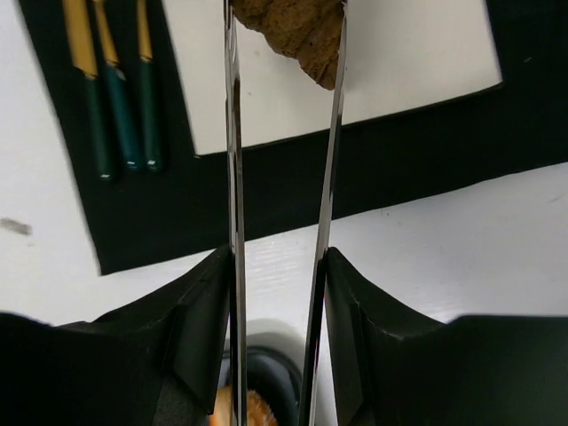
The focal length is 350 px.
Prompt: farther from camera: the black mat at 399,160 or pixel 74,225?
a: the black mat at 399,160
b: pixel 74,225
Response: b: pixel 74,225

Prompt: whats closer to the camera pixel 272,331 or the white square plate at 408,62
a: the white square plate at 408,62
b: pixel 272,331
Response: a: the white square plate at 408,62

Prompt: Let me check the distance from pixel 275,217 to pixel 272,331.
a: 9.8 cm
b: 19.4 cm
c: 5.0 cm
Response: a: 9.8 cm

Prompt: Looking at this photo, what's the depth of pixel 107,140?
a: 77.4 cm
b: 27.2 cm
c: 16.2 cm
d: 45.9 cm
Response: b: 27.2 cm

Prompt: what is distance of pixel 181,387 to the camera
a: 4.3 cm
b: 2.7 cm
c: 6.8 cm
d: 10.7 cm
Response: c: 6.8 cm

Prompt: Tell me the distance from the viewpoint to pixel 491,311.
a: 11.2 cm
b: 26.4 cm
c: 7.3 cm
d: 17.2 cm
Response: b: 26.4 cm

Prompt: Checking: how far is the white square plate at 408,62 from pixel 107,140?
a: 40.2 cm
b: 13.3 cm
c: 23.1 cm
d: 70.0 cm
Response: c: 23.1 cm

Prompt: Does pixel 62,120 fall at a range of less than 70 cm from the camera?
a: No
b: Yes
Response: b: Yes

